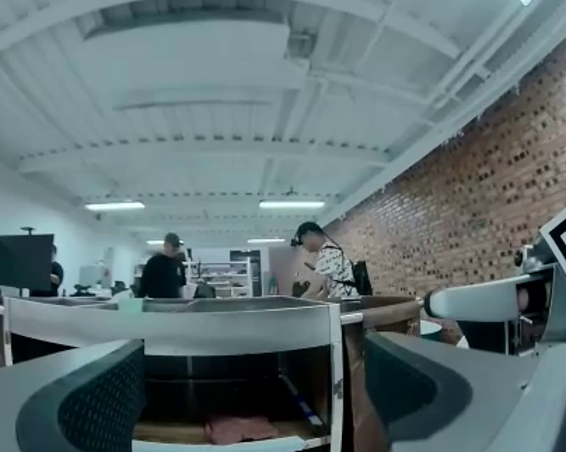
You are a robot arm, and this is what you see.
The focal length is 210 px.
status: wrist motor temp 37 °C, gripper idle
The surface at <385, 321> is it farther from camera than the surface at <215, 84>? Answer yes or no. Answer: No
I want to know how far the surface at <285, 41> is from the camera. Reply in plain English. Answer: Roughly 1.16 meters from the viewpoint.
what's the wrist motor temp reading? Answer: The wrist motor temp is 37 °C.
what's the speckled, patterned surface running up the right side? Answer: a brick wall
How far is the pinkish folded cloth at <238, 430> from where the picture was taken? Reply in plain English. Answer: Roughly 0.34 meters.
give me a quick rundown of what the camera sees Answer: It's a wide-angle indoor view of a workshop-like room with a white ceiling and lit ceiling lights. A few people are standing in the background behind a table or bench with an open space underneath. Dark, textured gripper fingers are at the lower left and right.
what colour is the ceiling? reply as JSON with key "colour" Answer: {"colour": "white"}
